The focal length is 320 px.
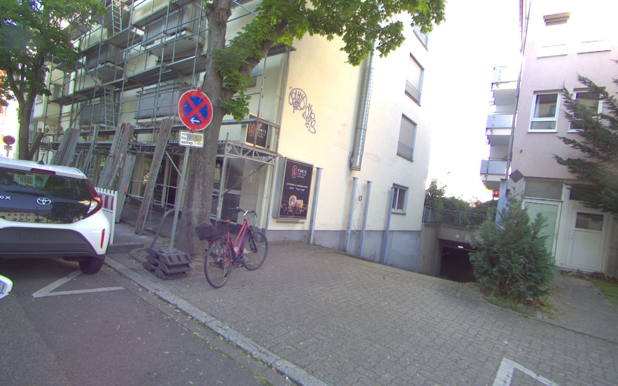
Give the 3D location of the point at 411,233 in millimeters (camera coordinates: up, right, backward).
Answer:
(-1609, 5394, -16972)

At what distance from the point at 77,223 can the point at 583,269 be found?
14.2m

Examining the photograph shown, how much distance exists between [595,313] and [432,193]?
14.0 metres

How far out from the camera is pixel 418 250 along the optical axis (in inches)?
710

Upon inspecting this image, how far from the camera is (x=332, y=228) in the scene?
11046 mm

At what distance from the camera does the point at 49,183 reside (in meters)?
4.22

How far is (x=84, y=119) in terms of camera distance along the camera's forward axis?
1645 centimetres

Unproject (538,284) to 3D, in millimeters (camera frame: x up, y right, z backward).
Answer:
(-1395, 3995, -5570)

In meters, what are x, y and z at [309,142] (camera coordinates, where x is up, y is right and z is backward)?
(1.70, -0.02, -9.59)

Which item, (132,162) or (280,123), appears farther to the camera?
(132,162)

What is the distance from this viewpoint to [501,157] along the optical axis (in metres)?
21.6

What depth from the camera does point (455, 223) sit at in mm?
21428

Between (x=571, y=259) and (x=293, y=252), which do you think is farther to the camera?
(x=571, y=259)

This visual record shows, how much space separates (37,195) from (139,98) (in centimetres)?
977

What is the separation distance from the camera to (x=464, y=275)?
25851 mm

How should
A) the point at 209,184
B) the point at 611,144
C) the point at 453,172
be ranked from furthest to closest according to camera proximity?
the point at 453,172 → the point at 611,144 → the point at 209,184

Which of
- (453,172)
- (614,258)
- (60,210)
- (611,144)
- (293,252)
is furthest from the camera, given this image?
(453,172)

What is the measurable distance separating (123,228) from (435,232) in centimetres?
1758

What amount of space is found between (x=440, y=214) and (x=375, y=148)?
1111 cm

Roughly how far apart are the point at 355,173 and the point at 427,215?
980cm

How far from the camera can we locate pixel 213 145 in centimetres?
573

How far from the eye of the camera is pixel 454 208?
70.7 ft

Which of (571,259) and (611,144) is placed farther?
(571,259)
